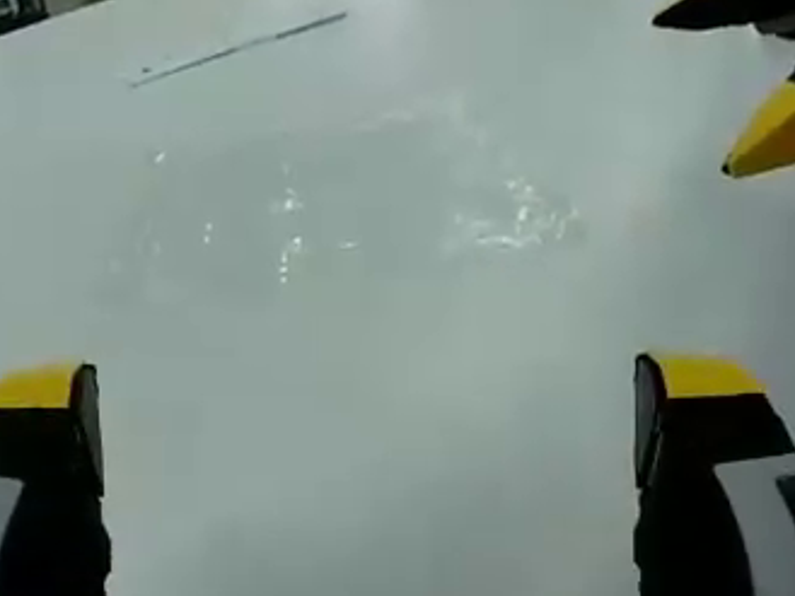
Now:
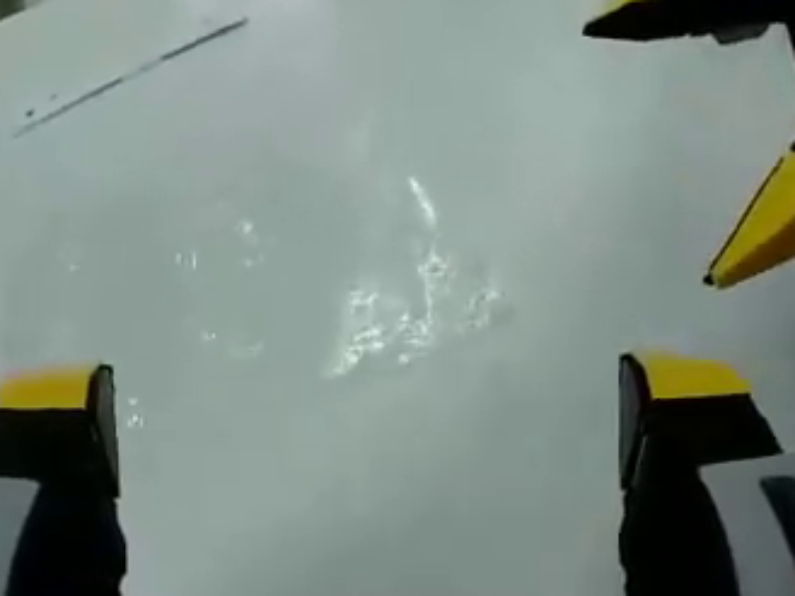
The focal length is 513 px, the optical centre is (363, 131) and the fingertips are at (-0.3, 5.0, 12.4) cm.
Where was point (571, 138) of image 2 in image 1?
[634, 120]
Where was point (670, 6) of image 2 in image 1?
out of view
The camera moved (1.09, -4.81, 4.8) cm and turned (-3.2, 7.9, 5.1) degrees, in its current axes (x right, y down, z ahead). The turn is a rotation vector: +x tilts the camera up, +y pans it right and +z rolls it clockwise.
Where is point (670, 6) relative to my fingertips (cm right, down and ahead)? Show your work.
In image 1: out of view, so can't triangulate
Depth by eye ~ 21.3 cm
Right of the camera ~ 15.0 cm
Down from the camera ~ -6.2 cm
Offset = (right, down, depth) - fingertips = (15.0, -6.2, 21.3) - (-0.3, 5.0, 12.4) = (15.3, -11.2, 8.9) cm
Between the fingers? no
